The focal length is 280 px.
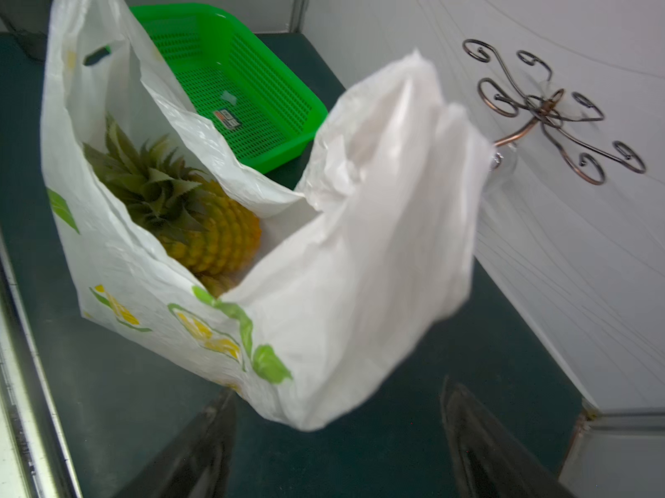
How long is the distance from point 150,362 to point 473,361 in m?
0.529

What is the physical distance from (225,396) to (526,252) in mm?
662

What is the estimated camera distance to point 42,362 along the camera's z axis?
33.5 centimetres

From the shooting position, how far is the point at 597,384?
555 millimetres

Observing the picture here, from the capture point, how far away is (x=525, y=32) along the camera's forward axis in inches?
17.79

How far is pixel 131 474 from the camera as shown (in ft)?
1.045

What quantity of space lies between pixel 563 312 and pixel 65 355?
2.693 ft

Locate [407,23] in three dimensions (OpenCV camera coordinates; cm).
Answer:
(16.3, -46.1, 59.8)

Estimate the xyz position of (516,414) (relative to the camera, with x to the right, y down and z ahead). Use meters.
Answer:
(0.333, 0.280, 0.505)

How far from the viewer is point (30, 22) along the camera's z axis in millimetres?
464

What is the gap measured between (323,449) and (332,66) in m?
0.879

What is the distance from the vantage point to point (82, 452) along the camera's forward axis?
313 mm

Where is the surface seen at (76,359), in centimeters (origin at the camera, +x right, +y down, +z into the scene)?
(-30.8, 12.4, 34.6)

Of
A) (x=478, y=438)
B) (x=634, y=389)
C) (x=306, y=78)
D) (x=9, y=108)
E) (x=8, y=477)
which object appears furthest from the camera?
(x=306, y=78)

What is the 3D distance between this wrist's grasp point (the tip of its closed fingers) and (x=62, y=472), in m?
0.390

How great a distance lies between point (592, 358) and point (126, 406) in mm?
790

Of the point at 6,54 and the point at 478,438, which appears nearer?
the point at 478,438

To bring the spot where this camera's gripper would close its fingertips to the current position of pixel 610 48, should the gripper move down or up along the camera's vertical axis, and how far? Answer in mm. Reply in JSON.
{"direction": "up", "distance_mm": 319}

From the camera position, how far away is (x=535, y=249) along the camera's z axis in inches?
22.33

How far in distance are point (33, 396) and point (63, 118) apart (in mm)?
346

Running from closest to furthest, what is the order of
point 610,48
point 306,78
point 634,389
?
point 610,48 → point 634,389 → point 306,78

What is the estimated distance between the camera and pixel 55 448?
1.014 feet

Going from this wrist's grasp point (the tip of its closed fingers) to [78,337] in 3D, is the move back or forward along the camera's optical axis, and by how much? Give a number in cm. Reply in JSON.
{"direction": "forward", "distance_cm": 26.0}

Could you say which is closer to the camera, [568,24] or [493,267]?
[568,24]

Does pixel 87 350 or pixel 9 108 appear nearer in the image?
pixel 87 350

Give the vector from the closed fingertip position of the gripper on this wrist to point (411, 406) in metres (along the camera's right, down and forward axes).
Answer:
(0.125, 0.187, 0.355)

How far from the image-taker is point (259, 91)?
63.6 cm
